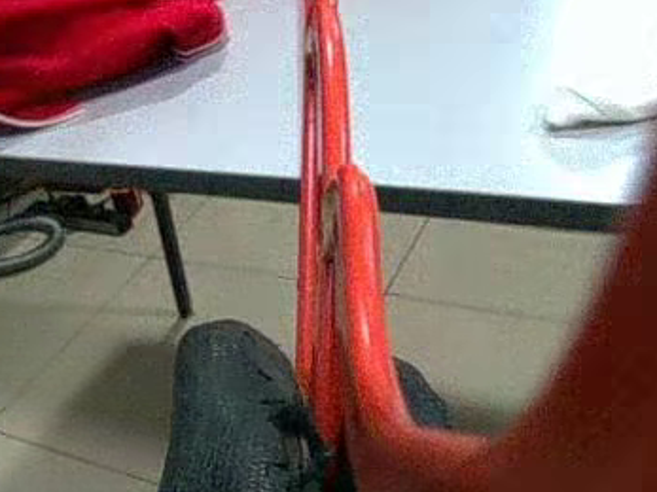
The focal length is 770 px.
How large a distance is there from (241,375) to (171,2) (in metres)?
0.535

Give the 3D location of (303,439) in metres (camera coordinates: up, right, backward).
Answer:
(-0.018, -0.002, -0.071)

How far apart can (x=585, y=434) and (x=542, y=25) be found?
51.5 cm

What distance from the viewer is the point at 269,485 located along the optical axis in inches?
2.57

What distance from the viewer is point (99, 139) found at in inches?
18.96

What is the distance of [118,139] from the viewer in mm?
477

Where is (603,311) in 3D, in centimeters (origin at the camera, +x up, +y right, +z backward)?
(-0.5, 2.0, -6.0)

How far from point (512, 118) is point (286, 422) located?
1.224ft

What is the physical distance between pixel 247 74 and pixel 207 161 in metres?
0.131

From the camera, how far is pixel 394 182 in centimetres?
37.9

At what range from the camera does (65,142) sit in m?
0.483

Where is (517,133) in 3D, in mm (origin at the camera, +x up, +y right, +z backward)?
(56, 94, -406)

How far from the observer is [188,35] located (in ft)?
1.846

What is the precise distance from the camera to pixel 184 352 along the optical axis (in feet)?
0.273

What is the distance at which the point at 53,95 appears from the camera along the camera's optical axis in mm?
530

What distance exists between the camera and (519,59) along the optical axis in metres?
0.488
